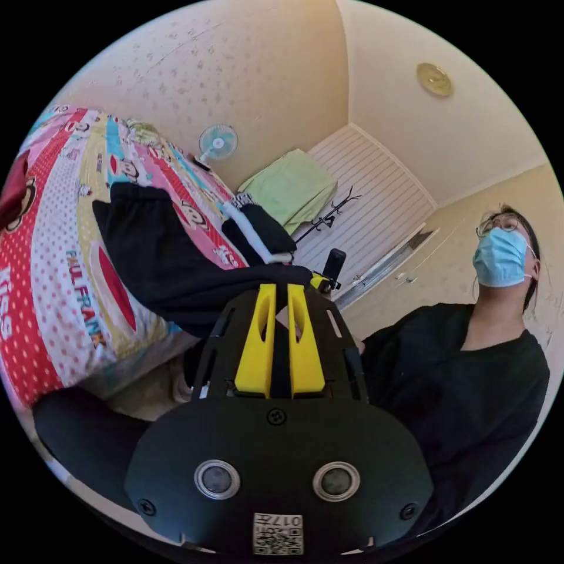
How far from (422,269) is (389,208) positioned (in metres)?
1.450

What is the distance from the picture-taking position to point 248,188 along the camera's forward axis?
87.19 inches

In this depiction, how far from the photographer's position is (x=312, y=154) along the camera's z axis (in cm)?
223.0

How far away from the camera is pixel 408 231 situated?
6.706 feet

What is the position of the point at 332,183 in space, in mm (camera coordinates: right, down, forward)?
(672, -1509, 2068)

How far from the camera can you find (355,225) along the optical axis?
7.475 feet

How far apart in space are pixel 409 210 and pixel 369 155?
1118 mm

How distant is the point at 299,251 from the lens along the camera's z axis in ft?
8.205

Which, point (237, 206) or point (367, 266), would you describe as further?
point (367, 266)

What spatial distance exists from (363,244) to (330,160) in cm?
149.7

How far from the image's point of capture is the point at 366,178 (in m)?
2.094

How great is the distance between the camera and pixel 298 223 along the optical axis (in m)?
2.323

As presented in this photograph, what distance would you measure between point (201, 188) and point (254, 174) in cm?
165.7

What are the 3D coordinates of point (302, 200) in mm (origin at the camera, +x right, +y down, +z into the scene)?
(243, -1242, 2163)

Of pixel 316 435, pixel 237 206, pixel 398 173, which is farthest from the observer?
pixel 398 173

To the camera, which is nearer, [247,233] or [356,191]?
[247,233]

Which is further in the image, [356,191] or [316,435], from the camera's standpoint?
[356,191]

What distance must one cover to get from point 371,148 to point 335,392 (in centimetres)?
334.3

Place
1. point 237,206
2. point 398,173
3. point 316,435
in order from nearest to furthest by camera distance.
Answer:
point 316,435, point 237,206, point 398,173

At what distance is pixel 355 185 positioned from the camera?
2.164 metres

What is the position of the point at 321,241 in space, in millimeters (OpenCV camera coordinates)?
(552, -711, 2460)

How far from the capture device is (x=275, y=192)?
2.198 metres
